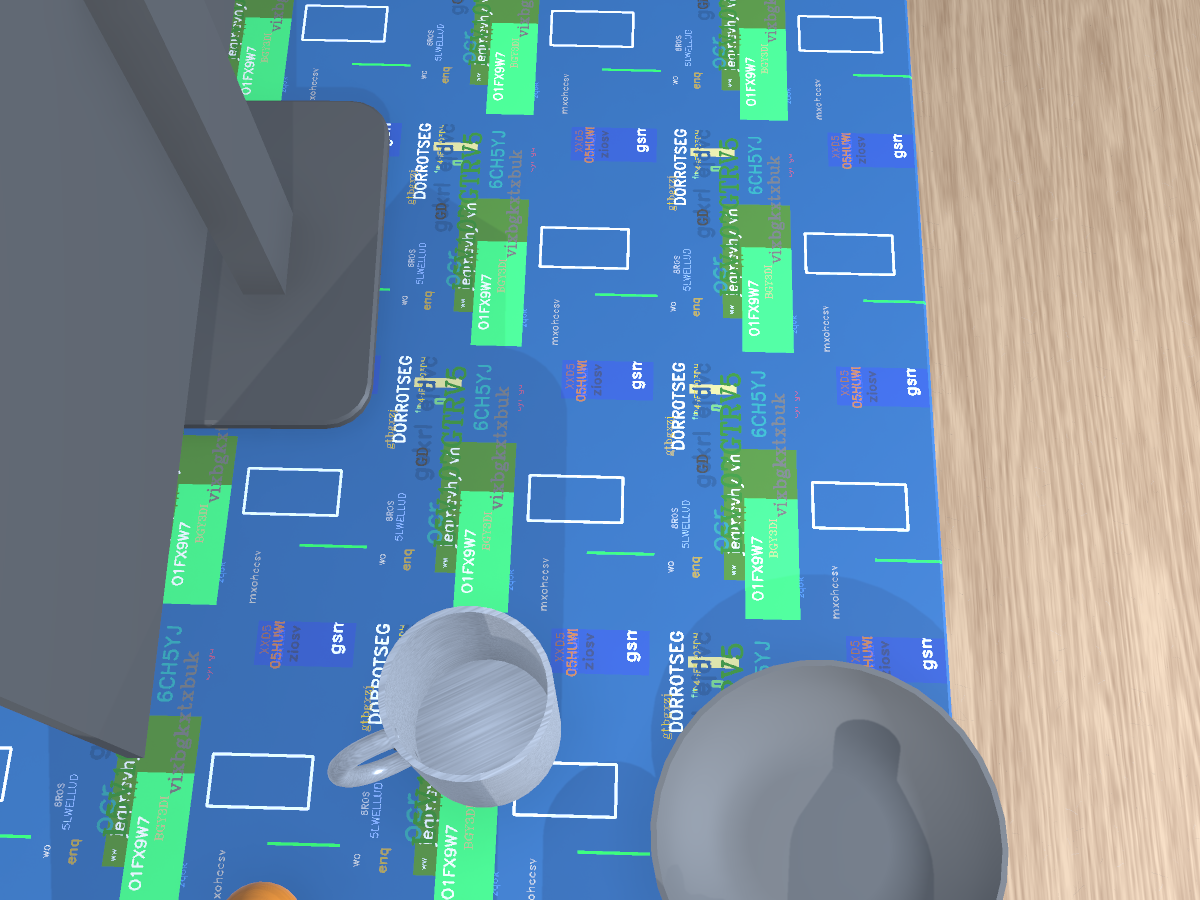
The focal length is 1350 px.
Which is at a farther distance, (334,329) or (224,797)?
(334,329)

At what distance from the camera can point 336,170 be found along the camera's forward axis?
83.5cm

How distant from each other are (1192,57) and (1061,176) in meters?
0.26

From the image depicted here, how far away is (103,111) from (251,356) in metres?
0.23

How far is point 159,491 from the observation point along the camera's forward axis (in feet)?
2.16

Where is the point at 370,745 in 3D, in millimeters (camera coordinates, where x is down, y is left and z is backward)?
(137, 106, -626)

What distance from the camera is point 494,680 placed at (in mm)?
731

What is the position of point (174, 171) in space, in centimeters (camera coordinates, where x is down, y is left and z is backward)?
(-14.0, 21.4, -68.1)

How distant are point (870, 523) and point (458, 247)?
297 millimetres

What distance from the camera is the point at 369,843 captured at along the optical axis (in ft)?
2.31

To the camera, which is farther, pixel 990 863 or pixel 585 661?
pixel 585 661

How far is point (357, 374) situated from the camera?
787 mm

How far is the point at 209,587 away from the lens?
2.472ft

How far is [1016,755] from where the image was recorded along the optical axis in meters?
1.42

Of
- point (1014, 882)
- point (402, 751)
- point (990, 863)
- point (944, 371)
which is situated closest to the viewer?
point (402, 751)

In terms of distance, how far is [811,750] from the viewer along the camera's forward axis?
71.8cm

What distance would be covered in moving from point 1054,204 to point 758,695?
3.731 feet
